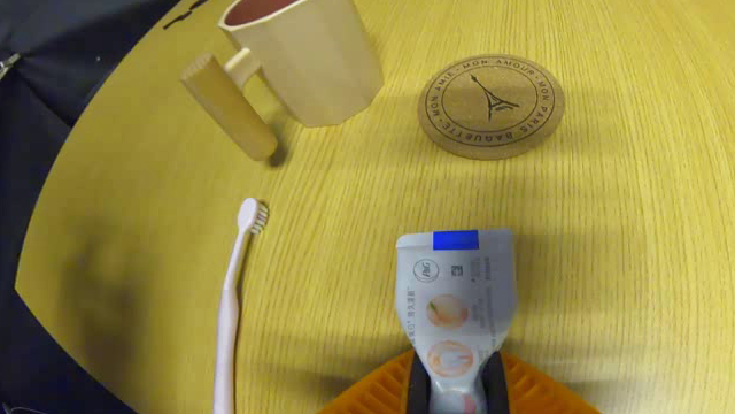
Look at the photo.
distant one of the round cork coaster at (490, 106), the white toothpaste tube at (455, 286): The round cork coaster.
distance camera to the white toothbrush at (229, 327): 20.8 cm.
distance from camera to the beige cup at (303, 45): 20.0 cm.
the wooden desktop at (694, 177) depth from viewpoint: 14.3 cm.
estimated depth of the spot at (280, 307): 21.1 cm.
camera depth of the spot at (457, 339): 12.1 cm.
